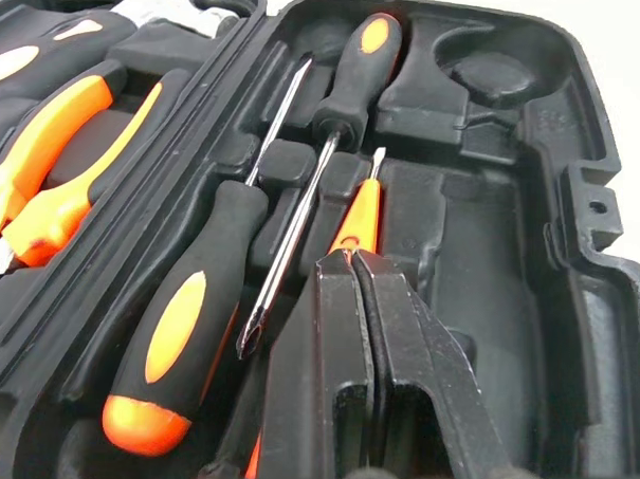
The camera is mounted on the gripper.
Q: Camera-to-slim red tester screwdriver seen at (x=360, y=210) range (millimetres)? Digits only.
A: 134
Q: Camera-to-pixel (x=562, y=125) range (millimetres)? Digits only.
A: 161
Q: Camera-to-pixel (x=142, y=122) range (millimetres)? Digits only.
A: 156
